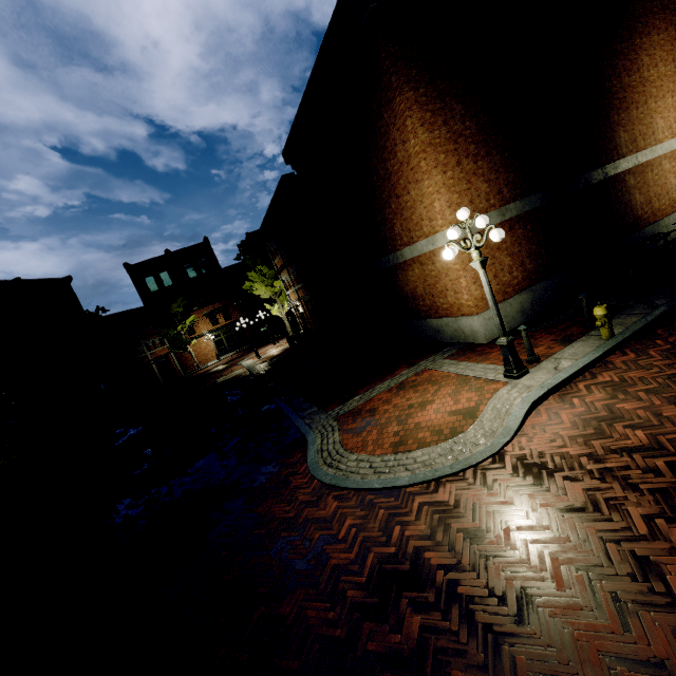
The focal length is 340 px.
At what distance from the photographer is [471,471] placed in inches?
203

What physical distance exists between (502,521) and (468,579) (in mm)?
870

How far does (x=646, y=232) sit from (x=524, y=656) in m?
15.3

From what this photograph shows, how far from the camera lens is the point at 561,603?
305 centimetres

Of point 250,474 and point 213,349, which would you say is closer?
point 250,474

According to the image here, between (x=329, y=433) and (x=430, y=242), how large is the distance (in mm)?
6440

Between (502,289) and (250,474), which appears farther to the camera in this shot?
(502,289)

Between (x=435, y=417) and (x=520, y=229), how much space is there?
715cm

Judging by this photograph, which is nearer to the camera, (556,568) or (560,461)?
(556,568)

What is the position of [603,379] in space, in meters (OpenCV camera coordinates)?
(4.80, 0.75, 6.11)

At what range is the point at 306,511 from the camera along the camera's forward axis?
5824 mm

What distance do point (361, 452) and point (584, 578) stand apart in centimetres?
421

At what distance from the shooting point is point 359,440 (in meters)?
7.48

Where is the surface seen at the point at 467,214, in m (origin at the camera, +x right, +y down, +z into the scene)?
(2.55, -2.42, 6.66)

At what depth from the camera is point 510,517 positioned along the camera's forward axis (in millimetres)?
4125

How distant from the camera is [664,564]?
3.02 meters

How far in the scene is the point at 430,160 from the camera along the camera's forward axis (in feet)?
30.9

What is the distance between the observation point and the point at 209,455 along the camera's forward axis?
1050cm

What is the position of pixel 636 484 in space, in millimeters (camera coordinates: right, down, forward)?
(3430, 1681, 3885)

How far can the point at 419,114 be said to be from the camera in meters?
9.29

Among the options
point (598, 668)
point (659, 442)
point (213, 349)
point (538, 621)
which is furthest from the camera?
point (213, 349)

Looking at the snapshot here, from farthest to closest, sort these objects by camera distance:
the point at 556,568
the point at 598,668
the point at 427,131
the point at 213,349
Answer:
the point at 213,349, the point at 427,131, the point at 556,568, the point at 598,668

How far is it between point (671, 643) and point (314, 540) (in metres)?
3.90
